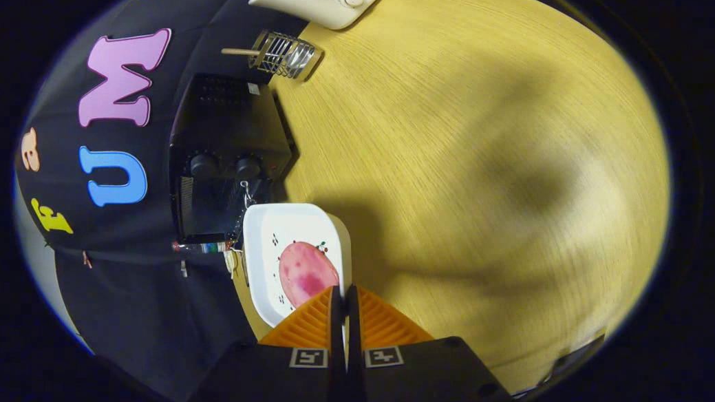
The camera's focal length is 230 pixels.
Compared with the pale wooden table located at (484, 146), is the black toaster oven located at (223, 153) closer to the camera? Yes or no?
no
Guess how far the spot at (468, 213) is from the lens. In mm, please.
171 millimetres or so.
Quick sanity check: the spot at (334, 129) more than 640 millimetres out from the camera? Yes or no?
no
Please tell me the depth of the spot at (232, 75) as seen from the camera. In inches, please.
19 inches or so.
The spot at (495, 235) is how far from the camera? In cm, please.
That's 16 centimetres.
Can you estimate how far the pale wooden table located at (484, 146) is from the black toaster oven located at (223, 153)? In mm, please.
Looks like 291 millimetres.
